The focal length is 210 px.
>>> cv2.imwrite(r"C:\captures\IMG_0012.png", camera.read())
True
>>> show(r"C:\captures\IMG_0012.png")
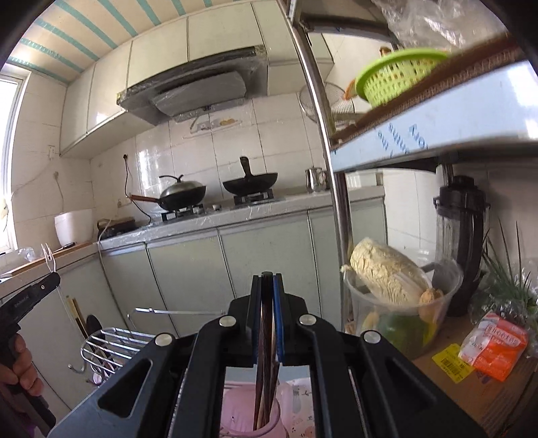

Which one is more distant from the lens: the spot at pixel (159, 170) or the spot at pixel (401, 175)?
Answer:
the spot at pixel (159, 170)
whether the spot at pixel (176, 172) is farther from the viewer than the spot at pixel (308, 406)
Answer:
yes
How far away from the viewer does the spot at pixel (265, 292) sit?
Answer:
11.7 cm
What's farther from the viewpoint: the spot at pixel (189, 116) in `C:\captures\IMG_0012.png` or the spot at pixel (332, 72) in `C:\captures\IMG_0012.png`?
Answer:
the spot at pixel (189, 116) in `C:\captures\IMG_0012.png`
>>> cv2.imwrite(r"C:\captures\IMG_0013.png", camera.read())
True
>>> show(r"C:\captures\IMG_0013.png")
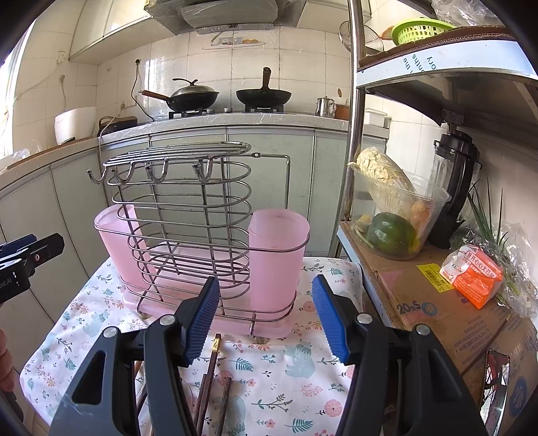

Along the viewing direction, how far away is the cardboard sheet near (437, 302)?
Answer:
24.9 cm
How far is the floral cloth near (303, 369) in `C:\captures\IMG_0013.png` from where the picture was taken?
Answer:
21.5 cm
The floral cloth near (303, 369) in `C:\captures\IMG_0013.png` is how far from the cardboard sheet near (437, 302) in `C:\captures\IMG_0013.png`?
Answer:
25.3 cm
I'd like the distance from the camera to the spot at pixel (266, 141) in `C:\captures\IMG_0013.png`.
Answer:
86.4 cm
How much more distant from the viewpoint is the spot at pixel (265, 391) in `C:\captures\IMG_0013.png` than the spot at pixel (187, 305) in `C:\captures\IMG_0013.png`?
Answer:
10.2 cm
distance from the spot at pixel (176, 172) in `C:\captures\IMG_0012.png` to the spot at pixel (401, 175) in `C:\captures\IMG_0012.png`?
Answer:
140.8 cm
